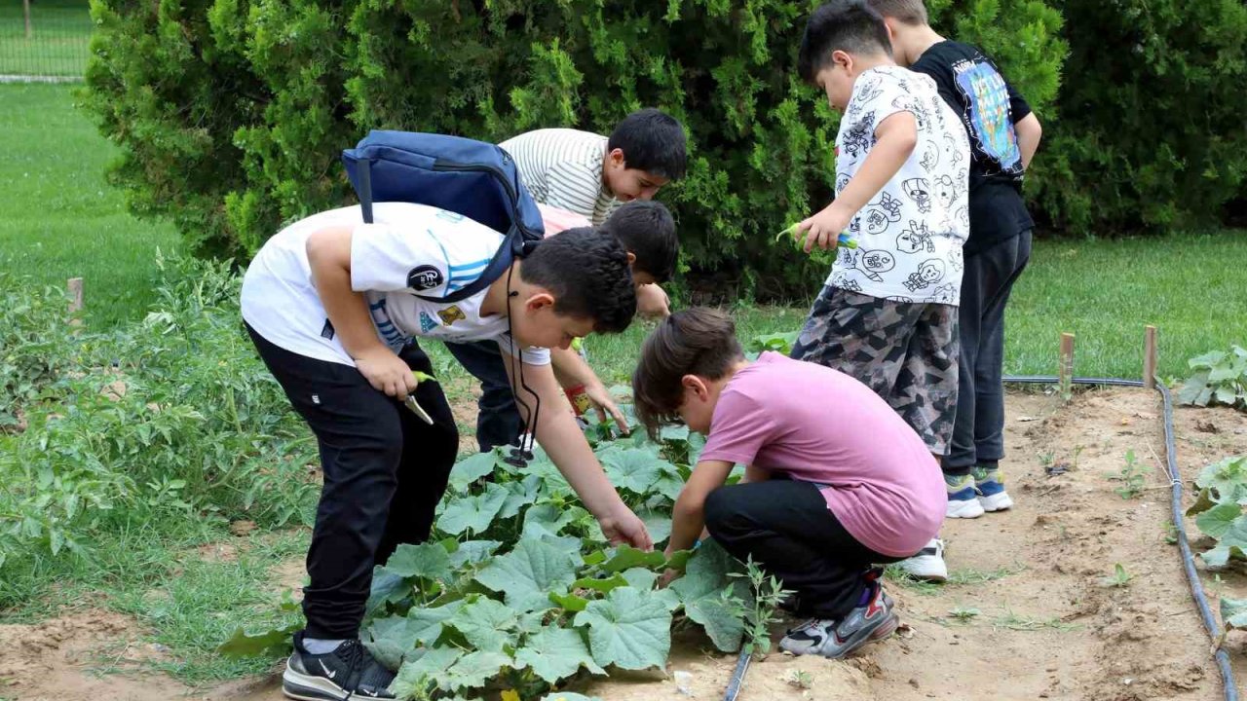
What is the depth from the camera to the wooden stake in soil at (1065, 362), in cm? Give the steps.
Opposite edges: (1067, 332), (1064, 400)
Real size across the line of sight ≈ 30.1 cm
Size in the image = √((1067 - 1064)² + (400 - 332)²) = 68 px
Focal length ≈ 1320 px
Distance = focal length · real size / size in the image = 1320 · 30.1 / 68 = 584.3 cm
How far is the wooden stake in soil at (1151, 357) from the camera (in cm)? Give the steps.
Opposite edges: (1151, 325), (1149, 388)
Real size across the line of sight ≈ 27.8 cm
Size in the image = √((1151 - 1149)² + (388 - 325)²) = 63 px
Distance = focal length · real size / size in the image = 1320 · 27.8 / 63 = 582.5 cm
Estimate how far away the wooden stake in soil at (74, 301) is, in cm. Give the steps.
Opposite edges: (74, 277), (76, 326)
Real size across the line of sight ≈ 24.3 cm
Size in the image = √((76 - 74)² + (326 - 277)²) = 49 px
Distance = focal length · real size / size in the image = 1320 · 24.3 / 49 = 654.6 cm
